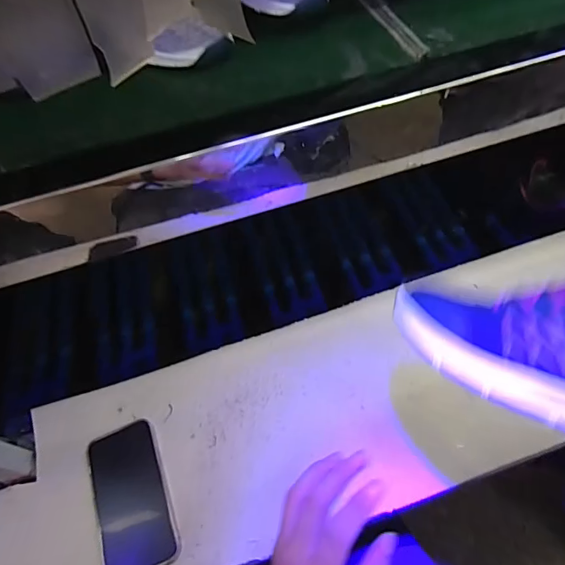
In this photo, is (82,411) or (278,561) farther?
(82,411)

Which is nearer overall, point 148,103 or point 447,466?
point 148,103

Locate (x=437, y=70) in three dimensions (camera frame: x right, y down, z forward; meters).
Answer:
(0.139, -0.189, 0.365)

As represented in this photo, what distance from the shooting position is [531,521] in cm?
99.4

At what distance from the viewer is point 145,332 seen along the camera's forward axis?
70.0 cm

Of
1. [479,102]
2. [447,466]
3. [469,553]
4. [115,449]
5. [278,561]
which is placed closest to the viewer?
[278,561]

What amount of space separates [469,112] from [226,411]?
711 mm

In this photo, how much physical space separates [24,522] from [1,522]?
0.98 inches

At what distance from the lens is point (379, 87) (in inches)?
14.09

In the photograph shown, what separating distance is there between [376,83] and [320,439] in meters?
0.395

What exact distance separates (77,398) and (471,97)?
842mm

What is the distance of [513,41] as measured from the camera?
0.381 m

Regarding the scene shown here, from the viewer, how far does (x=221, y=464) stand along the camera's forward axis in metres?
0.500

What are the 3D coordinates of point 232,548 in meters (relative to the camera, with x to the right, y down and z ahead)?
(-0.053, 0.290, 0.456)

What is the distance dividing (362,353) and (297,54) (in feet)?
1.194

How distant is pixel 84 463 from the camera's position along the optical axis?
1.681 feet

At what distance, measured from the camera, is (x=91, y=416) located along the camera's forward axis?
1.781ft

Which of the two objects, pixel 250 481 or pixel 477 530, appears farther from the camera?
pixel 477 530

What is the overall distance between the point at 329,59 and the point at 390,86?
0.088m

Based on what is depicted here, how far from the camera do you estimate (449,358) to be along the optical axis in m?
0.281

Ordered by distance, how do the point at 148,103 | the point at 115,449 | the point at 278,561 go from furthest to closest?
the point at 115,449, the point at 148,103, the point at 278,561

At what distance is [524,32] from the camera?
391 mm

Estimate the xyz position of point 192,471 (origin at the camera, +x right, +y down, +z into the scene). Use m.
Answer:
(-0.105, 0.224, 0.499)
